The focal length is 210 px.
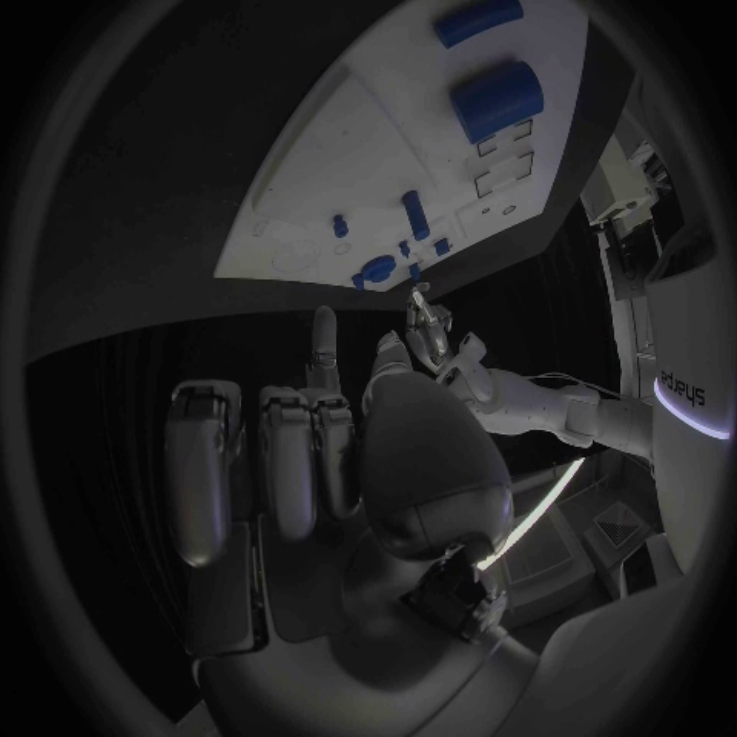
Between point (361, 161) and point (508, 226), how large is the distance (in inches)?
13.22

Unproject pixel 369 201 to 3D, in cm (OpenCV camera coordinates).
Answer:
(0.5, -12.6, 16.9)

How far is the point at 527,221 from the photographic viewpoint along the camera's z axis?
0.970ft

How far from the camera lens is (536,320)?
39.78 inches

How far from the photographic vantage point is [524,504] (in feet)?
4.802

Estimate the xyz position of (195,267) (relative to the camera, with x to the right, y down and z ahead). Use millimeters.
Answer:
(-191, -92, 176)

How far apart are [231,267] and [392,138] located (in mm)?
201

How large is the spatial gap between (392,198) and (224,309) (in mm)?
290

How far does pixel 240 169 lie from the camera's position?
10.9 cm

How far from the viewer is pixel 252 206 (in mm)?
131

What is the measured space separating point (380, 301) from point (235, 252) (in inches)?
17.69

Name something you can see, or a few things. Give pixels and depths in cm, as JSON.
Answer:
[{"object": "board", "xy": [330, 171], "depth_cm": 12.4}]

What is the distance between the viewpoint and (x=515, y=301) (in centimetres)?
100.8

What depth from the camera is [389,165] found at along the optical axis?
0.133 m

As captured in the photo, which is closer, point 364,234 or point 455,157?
point 455,157

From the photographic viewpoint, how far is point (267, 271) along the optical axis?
241 mm

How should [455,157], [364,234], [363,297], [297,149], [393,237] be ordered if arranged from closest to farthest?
1. [297,149]
2. [455,157]
3. [364,234]
4. [393,237]
5. [363,297]

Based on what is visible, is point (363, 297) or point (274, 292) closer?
point (274, 292)
